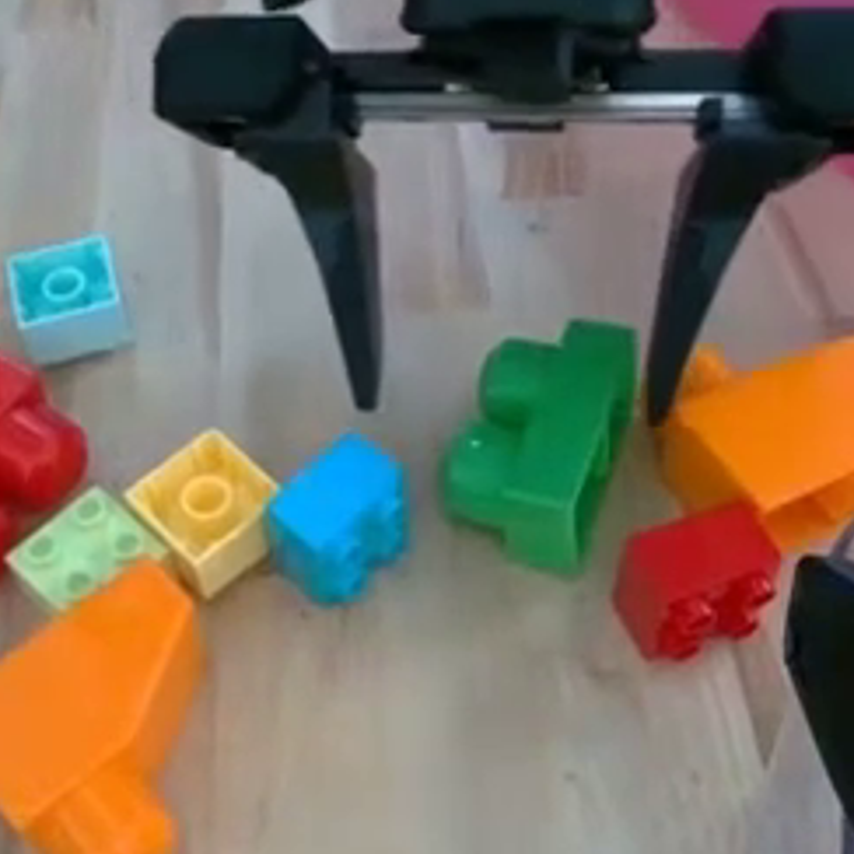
Q1. For a robot that picked up the small red block at (698, 575), which way would it carry it to reach the blue box at (68, 302), left or right in the frame?
A1. left

Q2. Ignoring left and right, is the blue block at (341, 505) up or down from the blue box at (68, 302) in the picture?
A2. down

Q3. Is the small red block at (698, 575) too wide to grasp if the fingers open to 60 millimeters?
A3. nope

